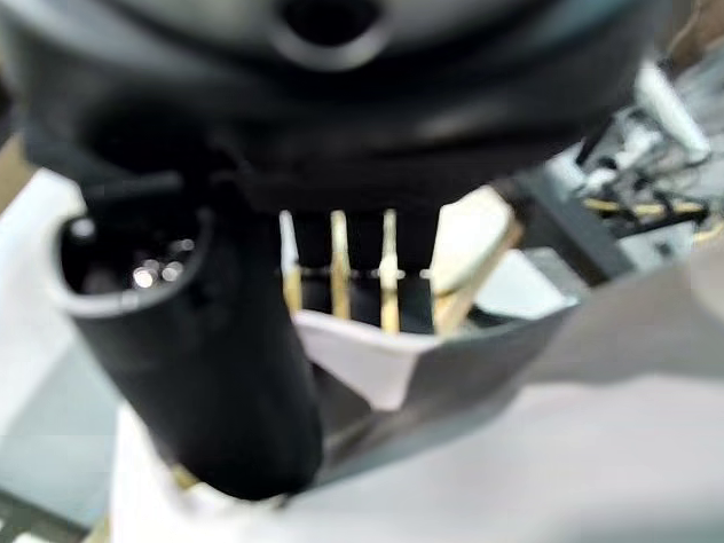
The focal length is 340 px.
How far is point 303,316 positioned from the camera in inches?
3.86

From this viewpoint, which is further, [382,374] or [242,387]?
[382,374]

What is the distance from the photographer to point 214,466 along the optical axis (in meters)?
0.074

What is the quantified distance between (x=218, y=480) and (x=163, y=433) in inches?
0.71

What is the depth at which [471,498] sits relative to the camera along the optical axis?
59mm

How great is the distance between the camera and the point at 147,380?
0.059 meters

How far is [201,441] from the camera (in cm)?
6.9

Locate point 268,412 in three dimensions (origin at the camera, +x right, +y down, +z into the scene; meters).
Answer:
(-0.020, 0.030, 0.071)

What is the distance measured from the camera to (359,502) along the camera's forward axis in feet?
0.219

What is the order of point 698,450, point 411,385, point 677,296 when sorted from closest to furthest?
point 698,450 → point 677,296 → point 411,385

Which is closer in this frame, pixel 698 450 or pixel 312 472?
pixel 698 450

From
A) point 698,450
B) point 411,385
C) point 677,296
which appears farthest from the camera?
point 411,385

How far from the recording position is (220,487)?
0.077m

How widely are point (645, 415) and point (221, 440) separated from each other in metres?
0.079

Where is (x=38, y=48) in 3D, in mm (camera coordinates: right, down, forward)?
(-39, -27, 41)

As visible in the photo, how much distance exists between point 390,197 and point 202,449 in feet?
0.209

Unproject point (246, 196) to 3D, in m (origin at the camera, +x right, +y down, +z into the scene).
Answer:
(-0.020, -0.013, 0.060)

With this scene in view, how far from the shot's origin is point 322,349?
3.78 inches

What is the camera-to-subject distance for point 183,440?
2.71 inches

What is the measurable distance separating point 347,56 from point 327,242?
0.073 m

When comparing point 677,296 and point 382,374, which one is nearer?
point 677,296
